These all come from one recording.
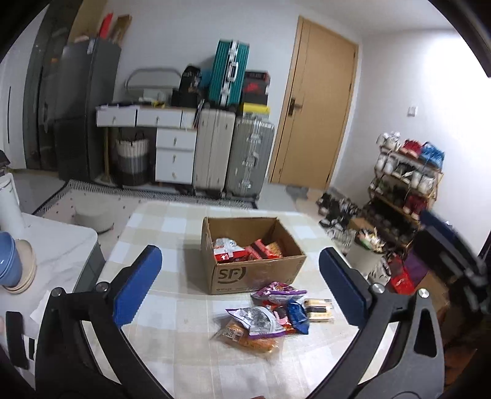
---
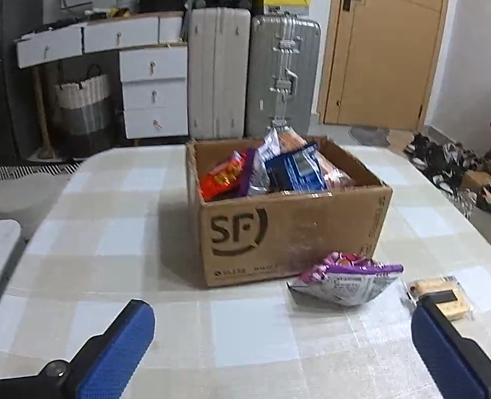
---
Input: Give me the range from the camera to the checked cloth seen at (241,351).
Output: 0.9 ft
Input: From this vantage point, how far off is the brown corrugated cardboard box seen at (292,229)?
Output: 1.0 ft
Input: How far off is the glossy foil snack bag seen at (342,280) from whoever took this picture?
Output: 0.9 ft
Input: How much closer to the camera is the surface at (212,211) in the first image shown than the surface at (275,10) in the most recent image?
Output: 2.4 ft
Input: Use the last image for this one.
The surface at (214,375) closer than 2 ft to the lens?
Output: yep
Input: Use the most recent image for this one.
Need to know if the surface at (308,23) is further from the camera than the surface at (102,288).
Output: yep
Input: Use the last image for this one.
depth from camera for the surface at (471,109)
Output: 6.2 ft
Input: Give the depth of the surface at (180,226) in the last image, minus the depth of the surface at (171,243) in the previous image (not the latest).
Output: -0.3 ft
